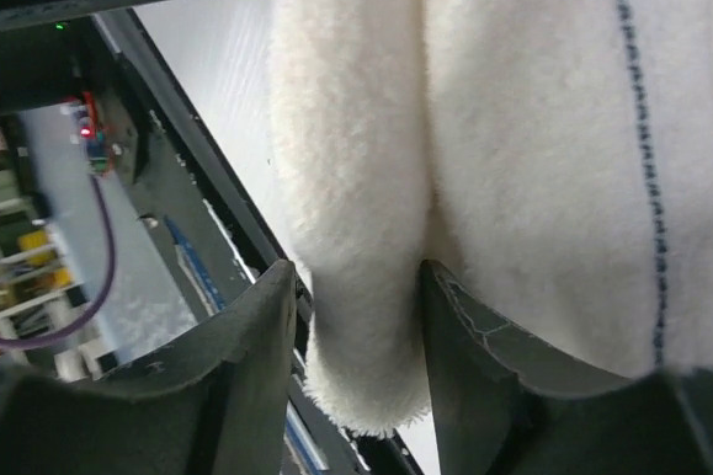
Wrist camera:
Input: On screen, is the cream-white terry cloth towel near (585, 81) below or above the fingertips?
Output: above
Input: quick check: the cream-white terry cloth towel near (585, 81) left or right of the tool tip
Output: right
